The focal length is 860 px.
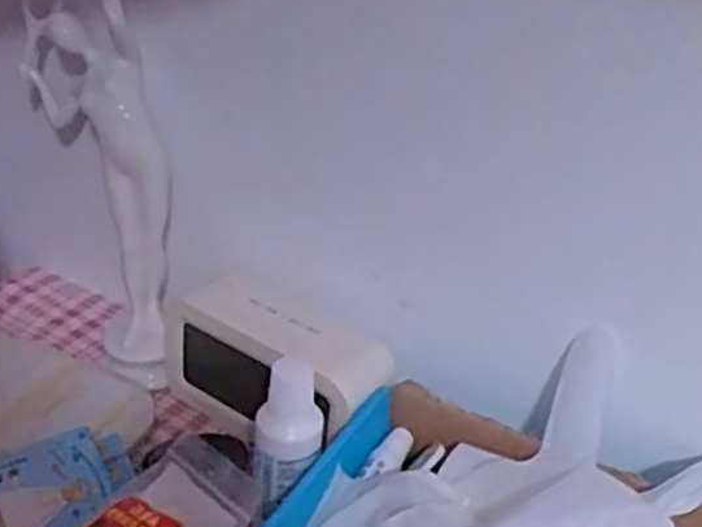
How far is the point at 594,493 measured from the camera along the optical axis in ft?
1.23

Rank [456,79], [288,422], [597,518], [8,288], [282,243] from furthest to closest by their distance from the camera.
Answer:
[8,288] > [282,243] > [456,79] > [288,422] > [597,518]

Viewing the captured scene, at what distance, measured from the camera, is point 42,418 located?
0.49 m

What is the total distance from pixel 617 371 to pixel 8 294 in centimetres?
41.5

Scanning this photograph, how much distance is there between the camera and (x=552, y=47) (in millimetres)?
513

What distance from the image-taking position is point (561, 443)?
423 mm

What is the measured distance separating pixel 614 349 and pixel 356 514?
0.15m

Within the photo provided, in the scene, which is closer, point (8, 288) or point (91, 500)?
point (91, 500)

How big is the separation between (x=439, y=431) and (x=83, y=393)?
20.8 cm

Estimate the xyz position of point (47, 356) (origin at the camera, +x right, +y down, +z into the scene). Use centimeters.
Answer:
(-18.6, 5.7, 53.8)

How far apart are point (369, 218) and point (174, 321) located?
5.08 inches

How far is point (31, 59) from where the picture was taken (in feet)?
1.77

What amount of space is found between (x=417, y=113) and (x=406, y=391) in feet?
0.53

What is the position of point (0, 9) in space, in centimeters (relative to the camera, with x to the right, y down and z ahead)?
(-21.7, -15.7, 54.4)

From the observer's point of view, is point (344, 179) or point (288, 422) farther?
point (344, 179)

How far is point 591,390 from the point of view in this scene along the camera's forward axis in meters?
0.43

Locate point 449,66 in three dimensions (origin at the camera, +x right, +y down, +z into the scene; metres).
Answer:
(0.056, -0.112, 0.489)

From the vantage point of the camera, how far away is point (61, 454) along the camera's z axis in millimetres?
429

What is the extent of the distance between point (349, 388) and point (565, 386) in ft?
0.37

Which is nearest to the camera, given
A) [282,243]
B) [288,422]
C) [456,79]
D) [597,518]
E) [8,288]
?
[597,518]

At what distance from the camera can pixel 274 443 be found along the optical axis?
41.7cm

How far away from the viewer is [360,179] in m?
0.53
